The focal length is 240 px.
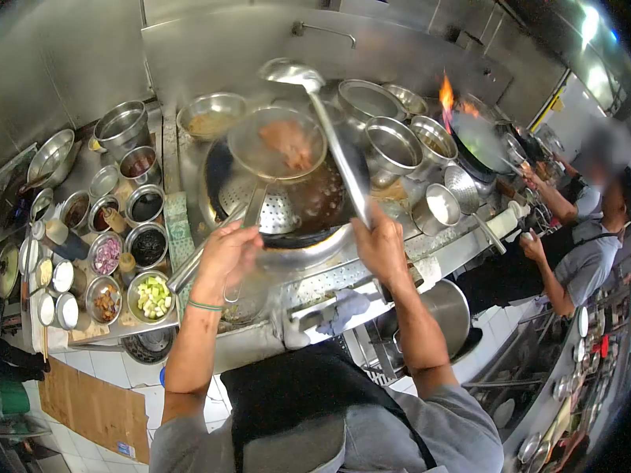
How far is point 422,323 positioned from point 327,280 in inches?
14.65

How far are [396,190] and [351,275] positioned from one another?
399 millimetres

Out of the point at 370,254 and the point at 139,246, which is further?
the point at 139,246

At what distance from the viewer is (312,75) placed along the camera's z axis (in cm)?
36.4

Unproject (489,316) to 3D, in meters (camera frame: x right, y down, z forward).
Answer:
(1.381, 0.631, 1.480)

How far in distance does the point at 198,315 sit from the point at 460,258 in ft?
2.97

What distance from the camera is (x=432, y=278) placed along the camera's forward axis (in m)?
0.73

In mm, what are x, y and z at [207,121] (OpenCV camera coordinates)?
(-440, -480, 856)

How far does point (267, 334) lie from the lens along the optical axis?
0.56 m

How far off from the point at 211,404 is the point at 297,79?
1398 mm

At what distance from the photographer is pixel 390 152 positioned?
864mm

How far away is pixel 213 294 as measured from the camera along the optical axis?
0.32 metres

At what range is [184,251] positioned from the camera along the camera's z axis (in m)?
0.62

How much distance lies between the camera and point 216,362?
0.51 m

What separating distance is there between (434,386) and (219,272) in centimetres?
39.5

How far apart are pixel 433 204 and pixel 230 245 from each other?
28.54 inches

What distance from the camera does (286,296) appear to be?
0.66 metres

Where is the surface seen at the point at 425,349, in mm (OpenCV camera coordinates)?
(194, 196, 360)

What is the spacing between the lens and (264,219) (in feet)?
1.76
